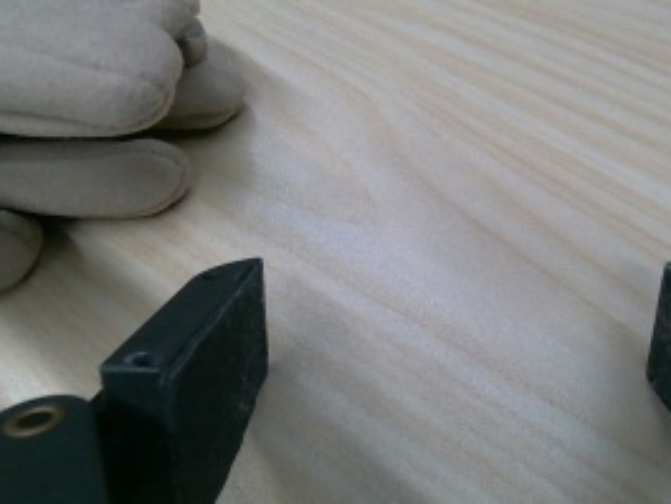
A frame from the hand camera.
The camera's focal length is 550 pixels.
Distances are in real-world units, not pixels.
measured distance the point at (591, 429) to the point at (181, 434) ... 7 cm.
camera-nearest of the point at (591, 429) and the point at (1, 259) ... The point at (591, 429).
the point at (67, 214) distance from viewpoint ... 13 cm.
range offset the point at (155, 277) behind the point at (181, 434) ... 6 cm.
